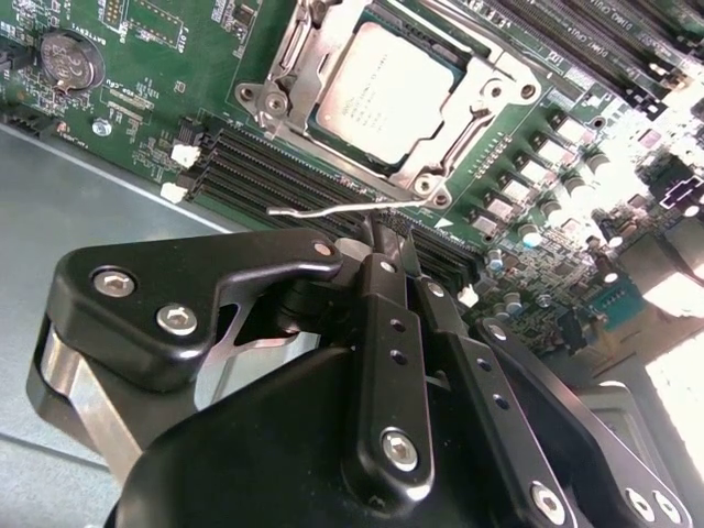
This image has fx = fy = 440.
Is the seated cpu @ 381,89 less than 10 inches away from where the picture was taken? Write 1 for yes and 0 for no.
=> 1
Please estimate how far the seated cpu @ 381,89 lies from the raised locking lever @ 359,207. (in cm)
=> 5.4 centimetres
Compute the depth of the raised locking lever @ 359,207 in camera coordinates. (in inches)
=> 7.8 inches
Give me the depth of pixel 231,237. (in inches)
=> 4.0 inches
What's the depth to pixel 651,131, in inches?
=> 6.6 inches
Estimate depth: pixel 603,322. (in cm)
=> 22.5 centimetres
